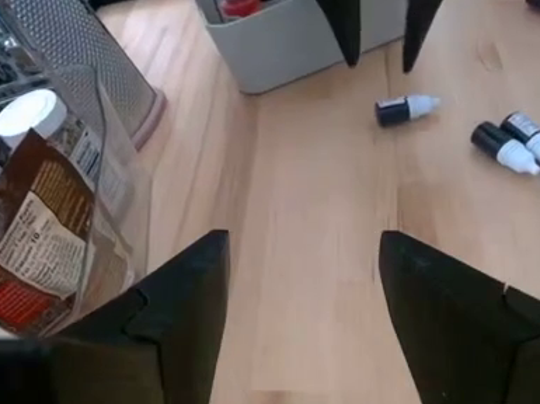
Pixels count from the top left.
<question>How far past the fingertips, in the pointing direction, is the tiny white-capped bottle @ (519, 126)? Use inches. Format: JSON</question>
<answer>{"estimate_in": 7.6}</answer>
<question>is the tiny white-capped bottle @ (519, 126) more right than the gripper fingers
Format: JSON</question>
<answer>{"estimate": true}</answer>
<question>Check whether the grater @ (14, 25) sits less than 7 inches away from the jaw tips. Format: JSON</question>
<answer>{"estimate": false}</answer>
